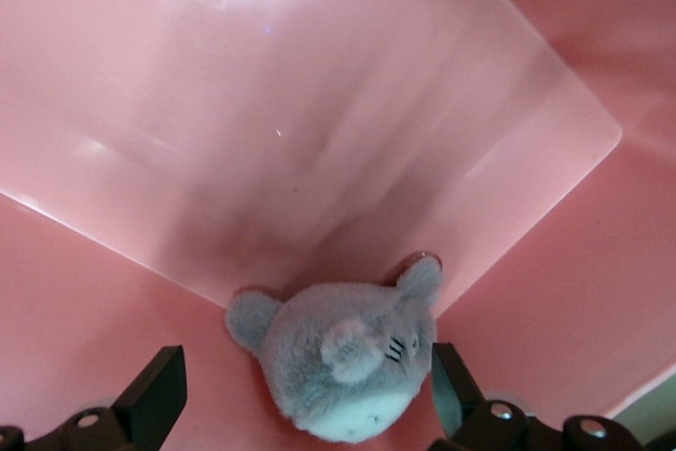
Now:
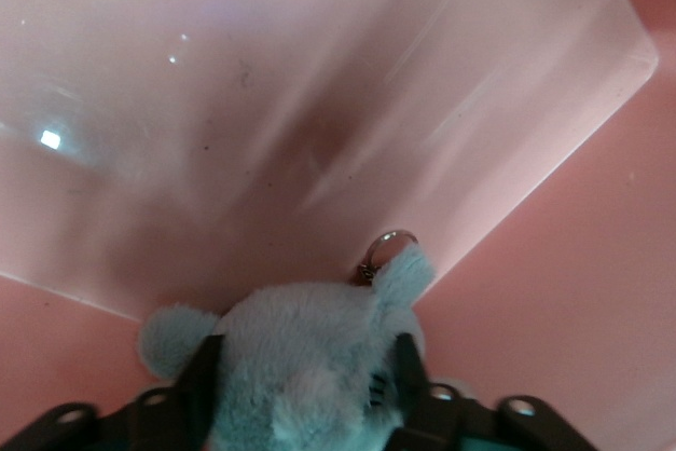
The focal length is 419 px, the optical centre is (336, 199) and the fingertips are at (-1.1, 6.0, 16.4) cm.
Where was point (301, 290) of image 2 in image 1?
[345, 284]
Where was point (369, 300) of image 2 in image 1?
[394, 293]
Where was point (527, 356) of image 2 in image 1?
[521, 348]
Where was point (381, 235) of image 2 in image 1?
[412, 255]
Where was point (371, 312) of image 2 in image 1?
[394, 300]
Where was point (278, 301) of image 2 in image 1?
[328, 287]
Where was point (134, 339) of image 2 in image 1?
[223, 315]
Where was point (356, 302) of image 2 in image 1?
[384, 293]
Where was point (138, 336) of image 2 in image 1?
[226, 311]
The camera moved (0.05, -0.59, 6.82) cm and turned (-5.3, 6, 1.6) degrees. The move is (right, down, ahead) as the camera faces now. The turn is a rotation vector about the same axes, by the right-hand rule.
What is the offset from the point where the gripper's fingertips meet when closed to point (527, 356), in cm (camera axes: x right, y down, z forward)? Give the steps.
Same point in image 1: (521, 348)
Lens distortion: small
With the camera's turn undone = (521, 348) rotated by (5.3, -6, -1.6) degrees = (470, 297)
Parallax in y = 297 − 356 = -59 px
Pixels from centre = 297 − 199 = 98 px
Depth = (focal length × move down − pixels from centre × move ahead) / parallax = (419 × (-0.59) − 98 × 6.82) / (-59) = (-247.21 − 668.36) / (-59) = -915.57 / (-59) = 15.5 cm
Right of the camera = (x − centre x) × depth / focal length = (527 − 336) × 15.5 / 419 = 7.1 cm
Down from the camera = (y − centre y) × depth / focal length = (356 − 199) × 15.5 / 419 = 5.8 cm
From the fingertips = (right, down, depth) − fingertips = (7.1, 5.8, 15.5) − (-1.1, 6.0, 16.4) = (8.2, -0.2, -0.9) cm
Would closing now pinch that exact spot? no
